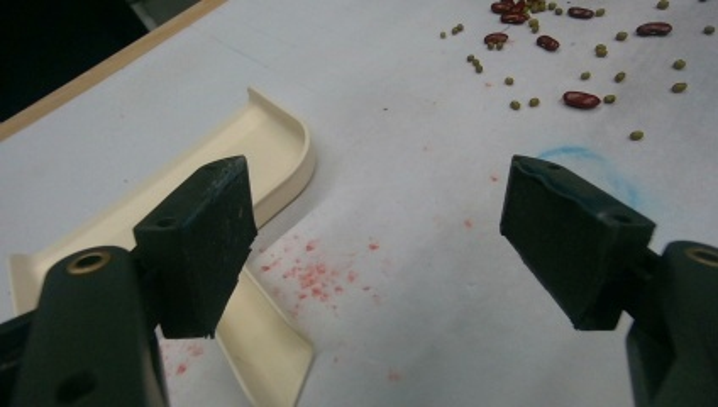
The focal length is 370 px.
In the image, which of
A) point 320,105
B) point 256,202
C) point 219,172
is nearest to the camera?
point 219,172

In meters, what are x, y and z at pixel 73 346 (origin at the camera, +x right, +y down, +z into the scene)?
(-0.041, 0.021, 0.053)

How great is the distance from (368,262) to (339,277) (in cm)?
1.5

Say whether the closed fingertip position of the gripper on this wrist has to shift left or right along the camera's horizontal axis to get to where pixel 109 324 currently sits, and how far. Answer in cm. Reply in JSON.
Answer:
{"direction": "left", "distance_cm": 4.3}

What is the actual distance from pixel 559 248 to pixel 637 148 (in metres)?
0.13

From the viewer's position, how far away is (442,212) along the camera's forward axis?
17.9cm

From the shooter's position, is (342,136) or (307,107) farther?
(307,107)

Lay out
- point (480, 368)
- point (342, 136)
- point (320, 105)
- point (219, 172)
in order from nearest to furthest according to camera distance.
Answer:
point (219, 172) → point (480, 368) → point (342, 136) → point (320, 105)

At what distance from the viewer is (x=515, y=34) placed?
243mm

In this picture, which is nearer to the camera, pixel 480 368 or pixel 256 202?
pixel 480 368

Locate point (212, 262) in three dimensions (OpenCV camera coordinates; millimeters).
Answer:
(-33, 13, 83)

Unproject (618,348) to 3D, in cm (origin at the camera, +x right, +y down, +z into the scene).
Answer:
(9.2, 5.1, 13.0)

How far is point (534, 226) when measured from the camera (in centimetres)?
9.7

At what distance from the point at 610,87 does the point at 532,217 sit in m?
0.15

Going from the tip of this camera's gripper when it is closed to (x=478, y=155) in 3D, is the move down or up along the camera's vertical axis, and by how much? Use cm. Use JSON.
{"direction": "up", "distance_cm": 2.1}

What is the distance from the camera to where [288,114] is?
0.22 m

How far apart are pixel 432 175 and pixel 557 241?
0.354 ft

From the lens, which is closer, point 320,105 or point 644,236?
point 644,236

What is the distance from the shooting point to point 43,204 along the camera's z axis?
0.26 metres

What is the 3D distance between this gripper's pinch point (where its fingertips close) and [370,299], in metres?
0.07

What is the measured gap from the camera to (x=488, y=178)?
0.603 feet

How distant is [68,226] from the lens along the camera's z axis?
9.44 inches

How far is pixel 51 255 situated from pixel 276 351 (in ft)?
0.55

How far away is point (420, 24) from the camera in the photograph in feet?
0.91

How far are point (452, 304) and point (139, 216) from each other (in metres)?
0.19

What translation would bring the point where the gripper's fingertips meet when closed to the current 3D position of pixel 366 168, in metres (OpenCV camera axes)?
(-0.001, -0.015, 0.099)

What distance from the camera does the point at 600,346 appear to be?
0.431ft
